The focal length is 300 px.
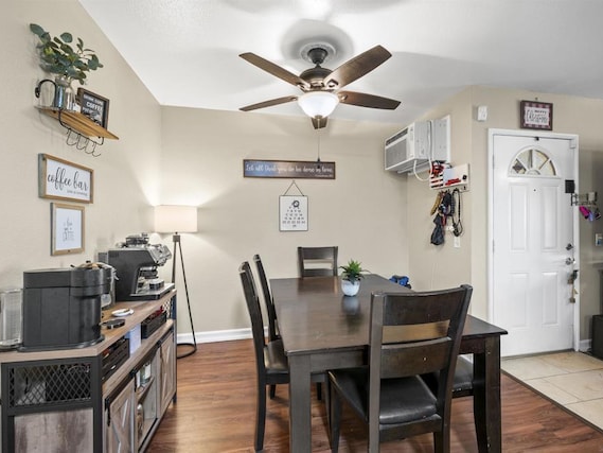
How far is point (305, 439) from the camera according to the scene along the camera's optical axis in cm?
124

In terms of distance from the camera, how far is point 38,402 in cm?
119

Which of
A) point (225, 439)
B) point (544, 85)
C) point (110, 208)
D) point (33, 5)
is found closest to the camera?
point (33, 5)

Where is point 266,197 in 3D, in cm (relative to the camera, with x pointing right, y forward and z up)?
(-42, 361, 35)

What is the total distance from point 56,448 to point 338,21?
8.57 feet

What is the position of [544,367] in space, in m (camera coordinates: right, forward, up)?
(2.24, 2.64, -1.30)

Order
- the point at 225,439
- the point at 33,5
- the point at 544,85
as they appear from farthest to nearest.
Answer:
1. the point at 544,85
2. the point at 225,439
3. the point at 33,5

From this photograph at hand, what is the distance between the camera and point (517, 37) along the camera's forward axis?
81.7 inches

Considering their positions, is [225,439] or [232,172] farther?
[232,172]

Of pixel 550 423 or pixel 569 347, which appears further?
pixel 569 347

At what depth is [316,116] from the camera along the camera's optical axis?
2216mm

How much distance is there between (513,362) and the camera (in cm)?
276

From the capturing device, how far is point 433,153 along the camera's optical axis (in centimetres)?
312

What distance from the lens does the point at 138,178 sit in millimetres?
2765

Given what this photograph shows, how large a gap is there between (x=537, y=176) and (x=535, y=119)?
0.58 m

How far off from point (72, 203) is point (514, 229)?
359 cm

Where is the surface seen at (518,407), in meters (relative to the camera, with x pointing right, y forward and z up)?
(1.56, 2.06, -1.30)

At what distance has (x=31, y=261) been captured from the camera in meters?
1.44

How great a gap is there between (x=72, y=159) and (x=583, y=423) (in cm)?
361

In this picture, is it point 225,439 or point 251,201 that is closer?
point 225,439

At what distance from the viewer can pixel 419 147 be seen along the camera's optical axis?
10.3ft

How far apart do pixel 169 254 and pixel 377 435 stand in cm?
178

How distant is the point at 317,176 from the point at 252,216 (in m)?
0.95
